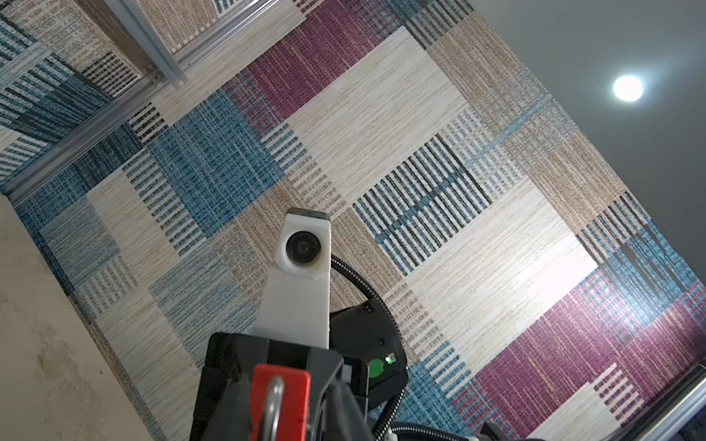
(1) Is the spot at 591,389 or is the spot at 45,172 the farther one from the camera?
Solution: the spot at 591,389
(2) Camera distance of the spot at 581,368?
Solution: approx. 33.6 in
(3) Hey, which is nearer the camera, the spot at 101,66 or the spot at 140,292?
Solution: the spot at 101,66
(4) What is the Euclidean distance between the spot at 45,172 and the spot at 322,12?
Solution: approx. 24.6 in
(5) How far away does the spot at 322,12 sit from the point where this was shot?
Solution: approx. 31.6 in
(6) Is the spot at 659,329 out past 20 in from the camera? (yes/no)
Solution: yes
